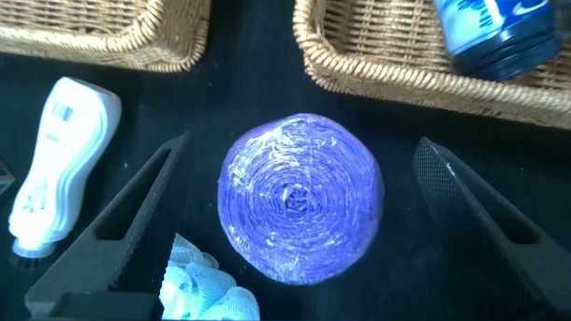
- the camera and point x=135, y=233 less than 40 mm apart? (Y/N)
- N
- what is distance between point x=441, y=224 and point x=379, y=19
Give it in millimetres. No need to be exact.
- approximately 153 mm
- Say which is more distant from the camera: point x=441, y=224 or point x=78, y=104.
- point x=78, y=104
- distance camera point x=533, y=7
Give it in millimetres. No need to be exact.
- approximately 151 mm
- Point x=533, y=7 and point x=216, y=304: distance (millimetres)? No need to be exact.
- approximately 219 mm
